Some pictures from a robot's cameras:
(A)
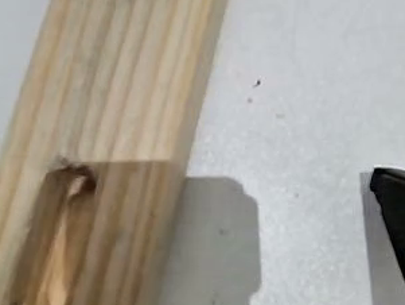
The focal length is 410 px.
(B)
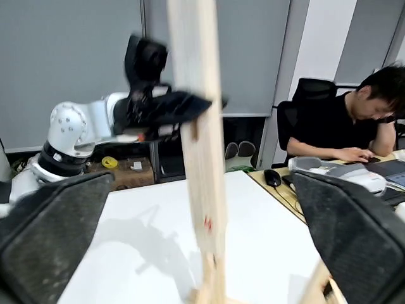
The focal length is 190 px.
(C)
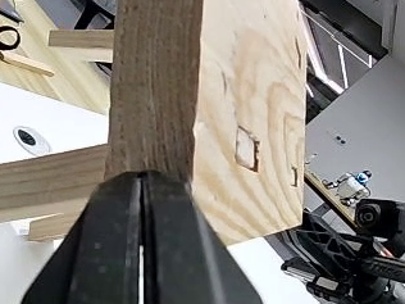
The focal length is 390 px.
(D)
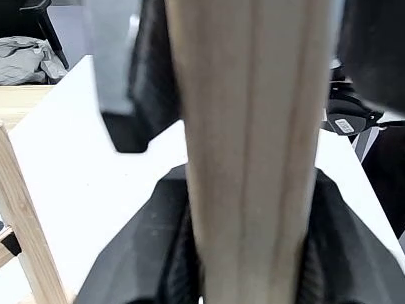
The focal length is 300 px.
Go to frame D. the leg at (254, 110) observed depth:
5.0cm
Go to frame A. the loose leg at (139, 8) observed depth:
8.7cm
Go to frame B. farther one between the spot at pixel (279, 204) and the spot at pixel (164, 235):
the spot at pixel (279, 204)
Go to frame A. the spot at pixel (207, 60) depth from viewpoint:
9.7cm
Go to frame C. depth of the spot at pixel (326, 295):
32.5cm
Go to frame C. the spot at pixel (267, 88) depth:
16.6cm
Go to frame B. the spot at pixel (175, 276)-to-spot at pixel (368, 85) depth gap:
49.9cm
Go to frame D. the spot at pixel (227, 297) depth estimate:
7.0cm
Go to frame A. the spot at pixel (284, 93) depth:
10.5cm
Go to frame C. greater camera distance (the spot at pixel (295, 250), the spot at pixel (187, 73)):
the spot at pixel (295, 250)
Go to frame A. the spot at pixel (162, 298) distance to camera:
9.4cm
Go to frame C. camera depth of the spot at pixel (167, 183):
8.5cm
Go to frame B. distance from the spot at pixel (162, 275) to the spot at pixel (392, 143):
130.3cm
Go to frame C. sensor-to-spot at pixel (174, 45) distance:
10.7cm
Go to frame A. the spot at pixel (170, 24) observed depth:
8.7cm
